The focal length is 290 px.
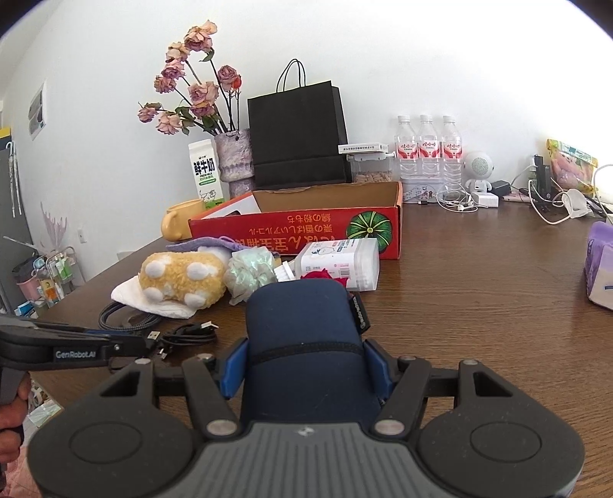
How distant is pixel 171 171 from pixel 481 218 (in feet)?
3.386

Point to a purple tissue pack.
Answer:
(600, 264)

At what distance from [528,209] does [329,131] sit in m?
0.535

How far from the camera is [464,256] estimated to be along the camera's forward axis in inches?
13.42

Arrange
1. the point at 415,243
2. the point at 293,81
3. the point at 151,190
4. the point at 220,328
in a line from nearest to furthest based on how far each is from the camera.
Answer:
the point at 220,328
the point at 415,243
the point at 293,81
the point at 151,190

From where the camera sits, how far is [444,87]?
1.916 feet

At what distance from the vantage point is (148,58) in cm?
76.0

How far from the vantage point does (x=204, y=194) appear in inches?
29.79

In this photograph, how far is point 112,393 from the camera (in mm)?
64

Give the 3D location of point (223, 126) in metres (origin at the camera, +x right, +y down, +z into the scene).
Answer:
(-0.237, -0.427, 0.709)

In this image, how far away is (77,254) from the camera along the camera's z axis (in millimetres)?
1429

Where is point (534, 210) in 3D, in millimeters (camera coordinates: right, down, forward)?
(544, -157, 507)

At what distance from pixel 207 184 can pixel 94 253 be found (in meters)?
1.156

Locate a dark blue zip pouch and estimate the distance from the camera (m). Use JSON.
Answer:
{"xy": [305, 337], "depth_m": 0.121}

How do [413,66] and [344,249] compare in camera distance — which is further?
[413,66]

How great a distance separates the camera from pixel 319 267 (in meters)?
0.285

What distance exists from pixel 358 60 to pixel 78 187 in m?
1.549

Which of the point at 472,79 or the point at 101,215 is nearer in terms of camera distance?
the point at 472,79

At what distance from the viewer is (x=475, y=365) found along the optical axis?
0.079m
